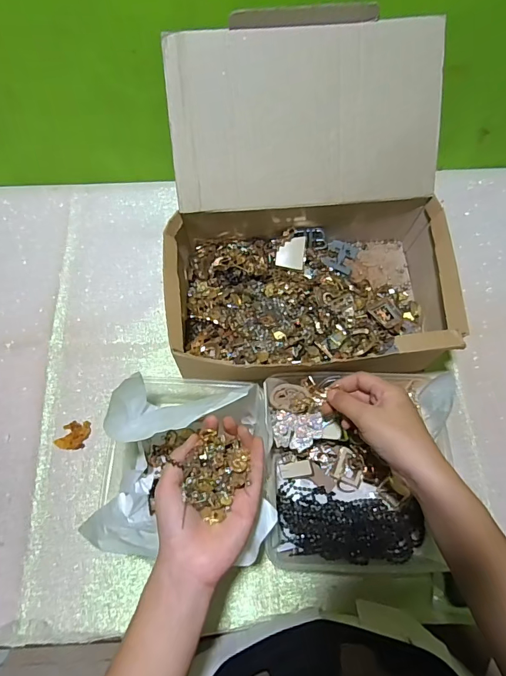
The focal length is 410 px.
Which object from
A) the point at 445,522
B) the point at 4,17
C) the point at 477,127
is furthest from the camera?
the point at 477,127

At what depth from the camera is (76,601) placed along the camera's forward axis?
44.3 cm

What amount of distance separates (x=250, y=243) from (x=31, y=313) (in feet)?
1.039

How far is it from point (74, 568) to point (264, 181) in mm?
491

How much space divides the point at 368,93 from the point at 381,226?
0.571 feet

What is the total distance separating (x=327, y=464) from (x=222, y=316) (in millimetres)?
223

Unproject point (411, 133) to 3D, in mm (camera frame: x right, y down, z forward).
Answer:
(188, -242, 487)

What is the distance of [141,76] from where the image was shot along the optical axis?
0.503 m

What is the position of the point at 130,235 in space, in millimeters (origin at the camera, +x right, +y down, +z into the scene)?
(-184, -154, 618)

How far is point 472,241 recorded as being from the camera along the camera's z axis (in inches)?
23.67

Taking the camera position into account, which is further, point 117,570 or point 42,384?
point 42,384

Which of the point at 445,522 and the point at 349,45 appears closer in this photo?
the point at 445,522

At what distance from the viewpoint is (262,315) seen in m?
0.551

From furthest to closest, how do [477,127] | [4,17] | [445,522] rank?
[477,127] > [4,17] > [445,522]

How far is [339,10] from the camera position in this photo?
430 mm

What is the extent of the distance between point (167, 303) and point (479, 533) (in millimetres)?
353

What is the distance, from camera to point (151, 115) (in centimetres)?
54.2

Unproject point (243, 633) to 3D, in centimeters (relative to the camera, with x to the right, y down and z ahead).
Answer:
(-1.0, 29.0, 41.1)

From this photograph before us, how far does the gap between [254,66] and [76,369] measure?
0.423 metres

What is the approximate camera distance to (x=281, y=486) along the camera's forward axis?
0.486 meters

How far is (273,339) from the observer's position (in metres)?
0.530

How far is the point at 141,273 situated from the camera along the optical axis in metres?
0.596

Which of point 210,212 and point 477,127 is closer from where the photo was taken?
point 210,212
